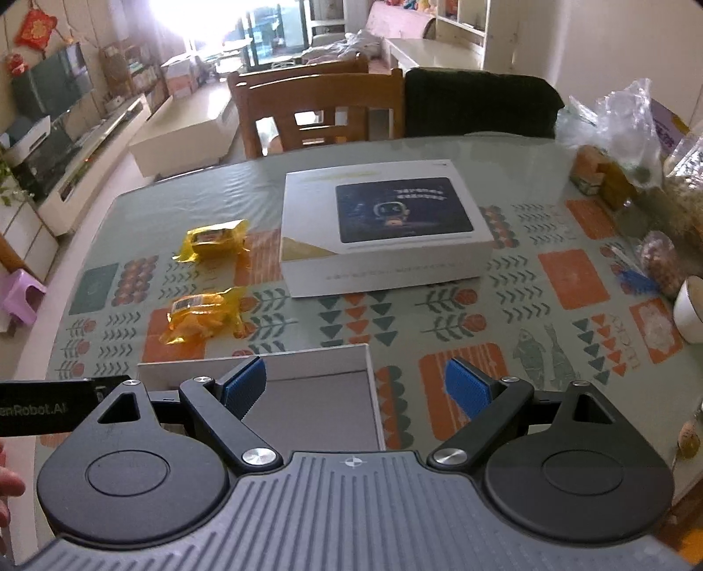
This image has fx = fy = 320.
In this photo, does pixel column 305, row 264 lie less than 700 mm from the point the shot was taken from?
yes
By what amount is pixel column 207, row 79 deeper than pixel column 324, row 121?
about 1376 mm
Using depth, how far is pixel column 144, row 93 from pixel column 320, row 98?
about 3487 mm
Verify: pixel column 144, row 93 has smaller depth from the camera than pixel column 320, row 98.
no
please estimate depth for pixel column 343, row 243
about 366 mm
